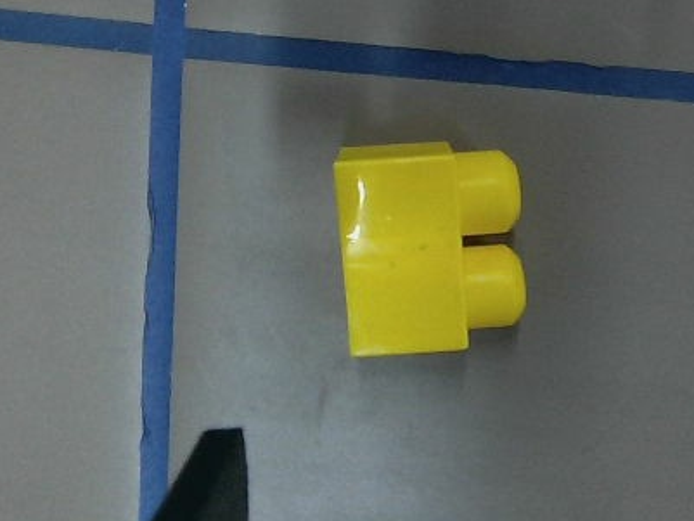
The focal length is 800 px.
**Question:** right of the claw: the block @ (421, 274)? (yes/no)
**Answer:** no

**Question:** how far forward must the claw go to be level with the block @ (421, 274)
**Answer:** 87 mm

